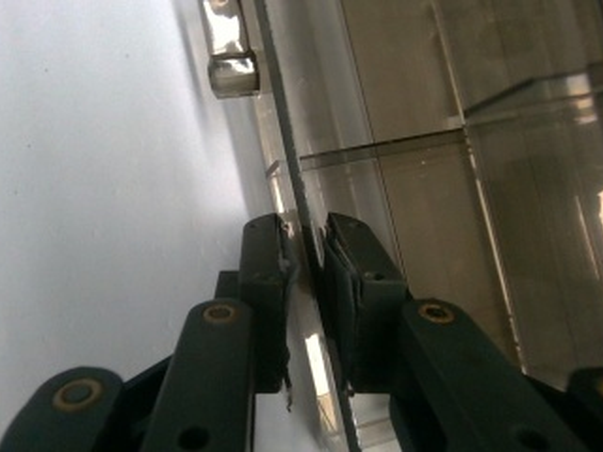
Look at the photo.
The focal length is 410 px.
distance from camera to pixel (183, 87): 11 cm
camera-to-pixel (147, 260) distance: 11 cm
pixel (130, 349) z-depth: 10 cm
